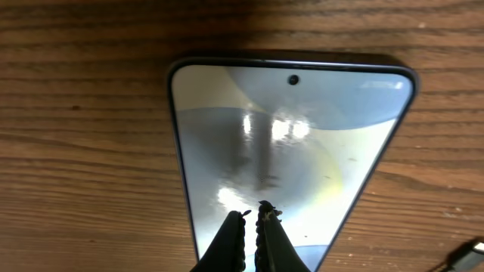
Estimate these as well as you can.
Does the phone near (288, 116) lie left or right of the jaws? right
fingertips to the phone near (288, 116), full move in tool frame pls 1.6 cm to the right, 4.2 cm up, 0.7 cm forward
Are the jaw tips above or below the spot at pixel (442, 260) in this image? above
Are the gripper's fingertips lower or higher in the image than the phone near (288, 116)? lower
